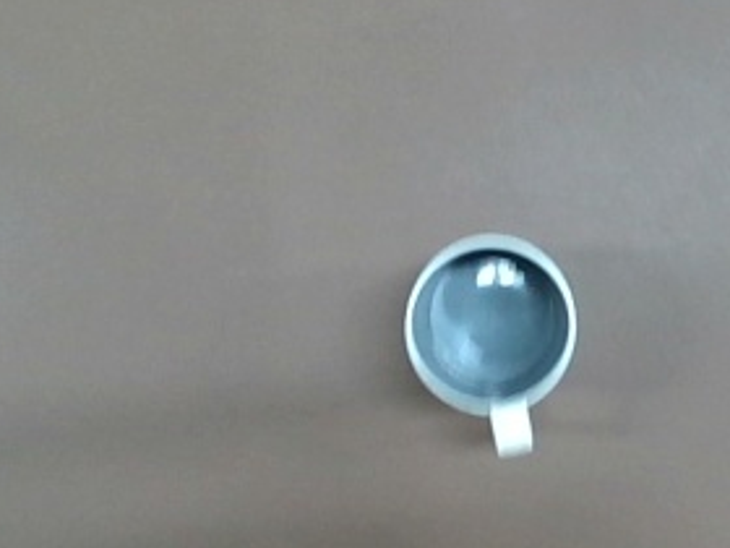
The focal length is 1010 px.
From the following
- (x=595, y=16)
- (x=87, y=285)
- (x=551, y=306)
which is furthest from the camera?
(x=87, y=285)

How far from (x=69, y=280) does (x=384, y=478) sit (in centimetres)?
21.6

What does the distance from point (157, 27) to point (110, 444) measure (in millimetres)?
241

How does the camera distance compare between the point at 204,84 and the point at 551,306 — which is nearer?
the point at 551,306

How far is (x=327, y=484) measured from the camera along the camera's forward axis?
59.3 cm

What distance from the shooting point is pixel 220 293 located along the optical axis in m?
0.60

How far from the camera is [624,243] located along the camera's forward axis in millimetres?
568

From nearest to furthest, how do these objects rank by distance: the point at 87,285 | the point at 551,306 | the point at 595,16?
the point at 551,306 → the point at 595,16 → the point at 87,285

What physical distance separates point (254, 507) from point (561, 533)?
182 millimetres

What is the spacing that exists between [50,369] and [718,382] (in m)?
0.39

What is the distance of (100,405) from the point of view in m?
0.61

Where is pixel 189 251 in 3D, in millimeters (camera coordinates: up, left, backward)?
(11, 99, -605)

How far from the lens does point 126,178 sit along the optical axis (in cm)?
61.0

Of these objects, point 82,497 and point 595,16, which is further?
point 82,497

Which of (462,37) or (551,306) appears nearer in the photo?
(551,306)

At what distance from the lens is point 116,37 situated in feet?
2.00

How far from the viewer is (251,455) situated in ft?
1.97

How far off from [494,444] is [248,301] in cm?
16.4

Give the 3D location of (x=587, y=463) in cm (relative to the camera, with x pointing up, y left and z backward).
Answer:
(-11.0, -12.9, -57.0)

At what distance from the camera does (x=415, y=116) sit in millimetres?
586

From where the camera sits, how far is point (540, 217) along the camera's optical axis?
57.5 cm

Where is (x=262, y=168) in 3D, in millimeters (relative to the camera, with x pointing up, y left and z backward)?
(59, 57, -599)

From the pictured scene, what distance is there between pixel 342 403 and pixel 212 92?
191mm
